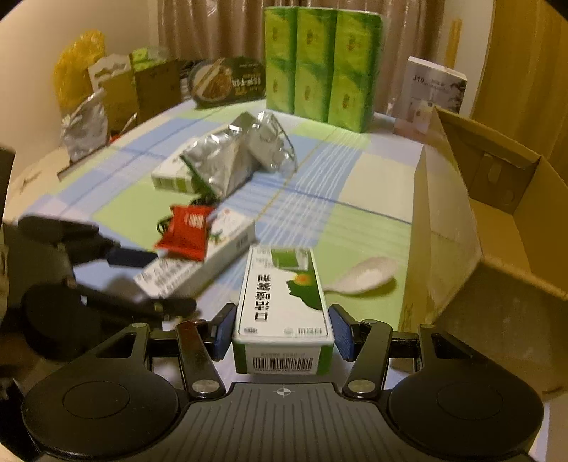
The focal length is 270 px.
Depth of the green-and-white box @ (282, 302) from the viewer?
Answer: Approximately 13.3 centimetres.
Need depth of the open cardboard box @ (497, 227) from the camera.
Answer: Approximately 31.6 centimetres.
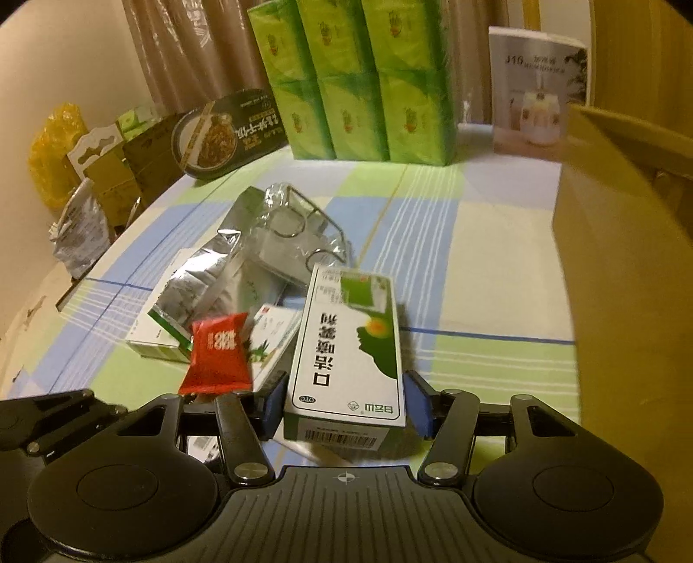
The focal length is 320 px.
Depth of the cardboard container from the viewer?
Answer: Approximately 11.4 centimetres.
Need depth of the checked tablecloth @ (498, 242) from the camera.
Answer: Approximately 26.8 centimetres.
